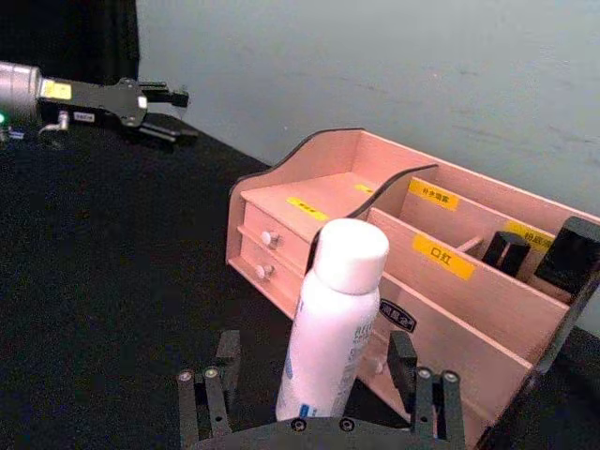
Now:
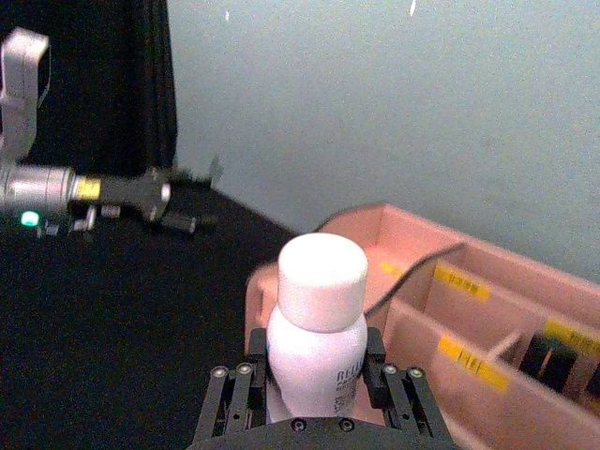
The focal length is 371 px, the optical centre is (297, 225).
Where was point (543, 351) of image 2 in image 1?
[502, 245]
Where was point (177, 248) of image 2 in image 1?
[146, 170]
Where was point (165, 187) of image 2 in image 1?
[141, 97]
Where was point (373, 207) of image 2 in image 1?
[349, 132]
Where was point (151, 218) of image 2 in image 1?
[129, 126]
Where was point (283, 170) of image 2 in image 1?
[256, 99]
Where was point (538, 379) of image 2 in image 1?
[497, 267]
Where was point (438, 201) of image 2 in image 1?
[411, 130]
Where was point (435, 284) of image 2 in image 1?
[410, 195]
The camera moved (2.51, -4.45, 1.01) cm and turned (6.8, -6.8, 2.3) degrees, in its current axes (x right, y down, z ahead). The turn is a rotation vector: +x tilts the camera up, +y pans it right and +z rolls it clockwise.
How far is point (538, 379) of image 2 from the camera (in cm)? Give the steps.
Same point in image 1: (497, 267)
Lens distortion: small
Corrected for the turn = (497, 267) rotated by (-6.8, 6.8, -2.3) degrees = (566, 308)
Shift in y = 308 - 379 = -71 px
Pixels from centre = 308 - 225 = 83 px
Depth = (focal length * move down - pixels from centre * move ahead) / shift = (371 * (-4.45) - 83 * 1.01) / (-71) = (-1650.95 - 83.83) / (-71) = -1734.78 / (-71) = 24.4 cm
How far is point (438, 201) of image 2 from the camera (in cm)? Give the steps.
Same point in image 1: (411, 130)
Lens distortion: small
Corrected for the turn = (411, 130) rotated by (-6.8, 6.8, -2.3) degrees = (455, 167)
Shift in y = 167 - 201 = -34 px
Pixels from centre = 167 - 225 = -58 px
Depth = (focal length * move down - pixels from centre * move ahead) / shift = (371 * (-4.45) - (-58) * 1.01) / (-34) = (-1650.95 - (-58.58)) / (-34) = -1592.37 / (-34) = 46.8 cm
